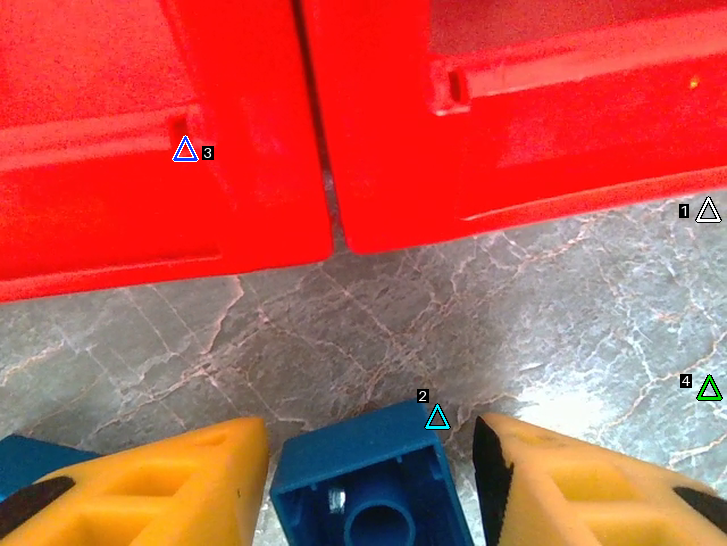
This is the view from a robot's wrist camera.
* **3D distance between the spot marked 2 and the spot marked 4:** 6.3 centimetres
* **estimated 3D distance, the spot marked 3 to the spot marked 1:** 10.8 centimetres
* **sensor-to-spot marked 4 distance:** 10.3 centimetres
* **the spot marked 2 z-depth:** 10.2 centimetres
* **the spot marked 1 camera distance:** 9.8 centimetres
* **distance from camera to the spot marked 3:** 4.9 centimetres
